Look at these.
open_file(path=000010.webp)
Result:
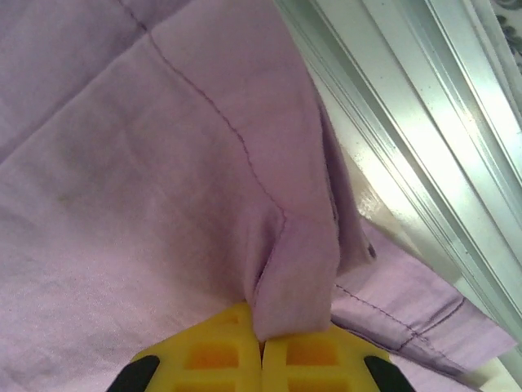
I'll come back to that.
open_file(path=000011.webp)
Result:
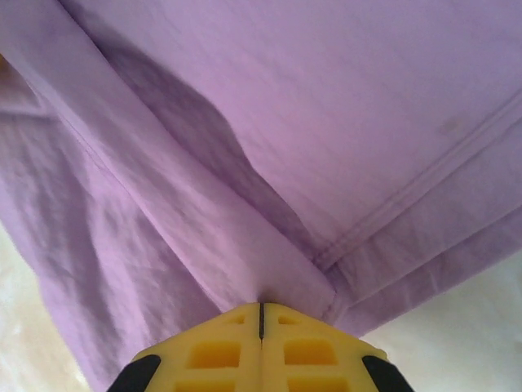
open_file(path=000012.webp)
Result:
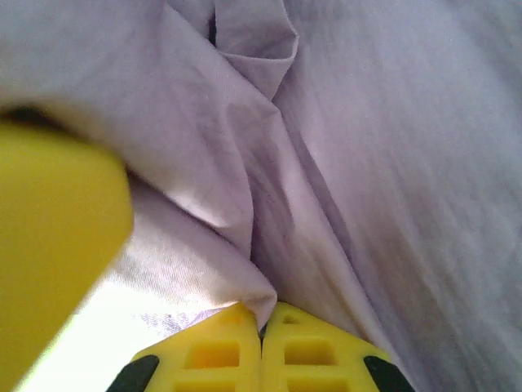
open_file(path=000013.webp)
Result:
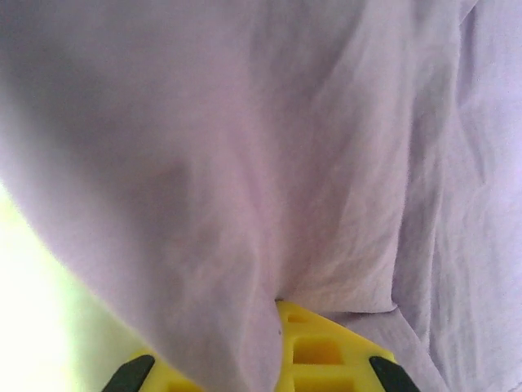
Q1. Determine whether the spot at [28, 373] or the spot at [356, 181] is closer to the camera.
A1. The spot at [28, 373].

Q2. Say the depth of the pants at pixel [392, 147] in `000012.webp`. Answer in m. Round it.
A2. 0.08 m.

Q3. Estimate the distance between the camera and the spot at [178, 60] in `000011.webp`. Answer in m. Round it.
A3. 0.11 m.

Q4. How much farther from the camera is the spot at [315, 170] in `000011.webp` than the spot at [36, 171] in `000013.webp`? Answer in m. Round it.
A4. 0.03 m.

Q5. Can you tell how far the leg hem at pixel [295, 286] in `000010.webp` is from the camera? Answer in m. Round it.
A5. 0.08 m.

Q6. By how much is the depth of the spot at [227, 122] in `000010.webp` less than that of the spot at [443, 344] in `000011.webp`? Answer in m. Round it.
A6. 0.02 m.

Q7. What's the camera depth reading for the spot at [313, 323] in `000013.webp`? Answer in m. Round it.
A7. 0.08 m.

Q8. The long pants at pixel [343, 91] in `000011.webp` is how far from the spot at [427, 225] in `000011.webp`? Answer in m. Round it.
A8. 0.05 m.

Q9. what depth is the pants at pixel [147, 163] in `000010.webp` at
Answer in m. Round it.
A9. 0.08 m.

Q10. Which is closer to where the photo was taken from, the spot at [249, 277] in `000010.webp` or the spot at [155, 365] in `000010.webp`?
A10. The spot at [155, 365] in `000010.webp`.

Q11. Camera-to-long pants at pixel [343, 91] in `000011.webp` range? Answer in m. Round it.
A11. 0.10 m.

